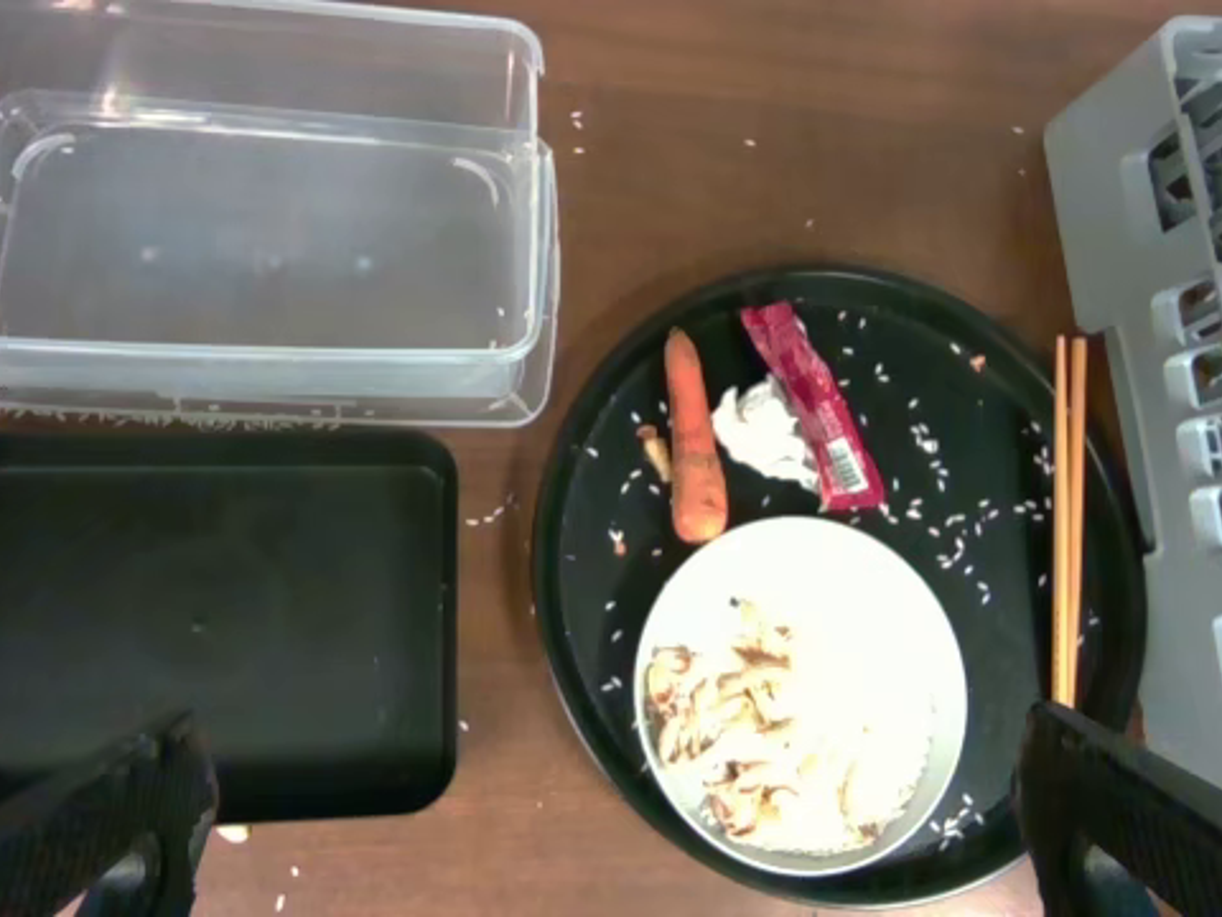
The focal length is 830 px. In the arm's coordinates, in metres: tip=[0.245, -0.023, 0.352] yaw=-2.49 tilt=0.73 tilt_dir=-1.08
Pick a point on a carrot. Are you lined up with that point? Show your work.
Carrot: at (701, 482)
Going straight down, the gripper lands at: (517, 695)
Offset right in the picture ≈ 0.095 m
Offset up in the picture ≈ 0.114 m
Picture right, in the arm's axes = (cos(yaw), sin(yaw)) = (cos(-2.49), sin(-2.49)) = (-0.795, -0.606)
Picture up, in the arm's axes = (-sin(yaw), cos(yaw)) = (0.606, -0.795)
Move = offset right * picture right + offset up * picture up = 0.095 * (-0.795, -0.606) + 0.114 * (0.606, -0.795) = (-0.006, -0.148) m
New position = tip + move = (0.245, -0.023) + (-0.006, -0.148) = (0.239, -0.171) m
Distance to move = sqrt((-0.006)^2 + (-0.148)^2) = 0.148 m
Lined up (within 0.02 m)? 0.148 >= 0.02, so no
